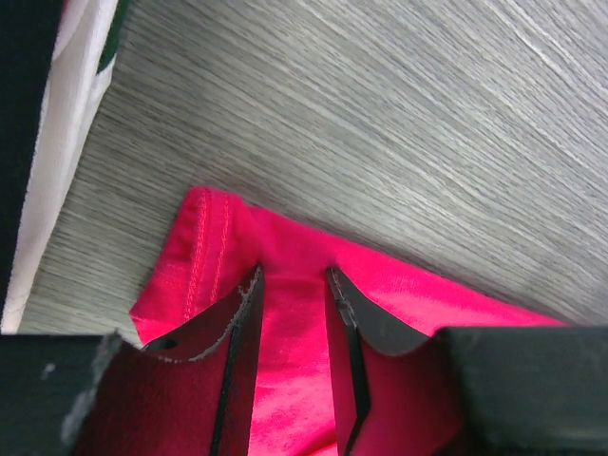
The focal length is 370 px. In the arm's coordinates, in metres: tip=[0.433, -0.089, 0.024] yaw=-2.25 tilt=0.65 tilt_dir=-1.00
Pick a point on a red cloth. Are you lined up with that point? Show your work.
Red cloth: at (220, 237)
Spot straight below the gripper: (295, 274)
Offset right in the image ≈ -0.029 m
Offset up in the image ≈ 0.018 m
Image right, in the arm's axes = (cos(yaw), sin(yaw)) = (cos(-2.25), sin(-2.25)) = (-0.628, -0.778)
Image up, in the arm's axes = (-sin(yaw), cos(yaw)) = (0.778, -0.628)
Move = offset right × image right + offset up × image up = -0.029 × (-0.628, -0.778) + 0.018 × (0.778, -0.628) = (0.032, 0.011) m
Target = tip + move = (0.433, -0.089) + (0.032, 0.011) = (0.465, -0.078) m
Length of the move = √(0.032² + 0.011²) = 0.034 m
Lined up (within 0.02 m)? 0.034 ≥ 0.02, so no
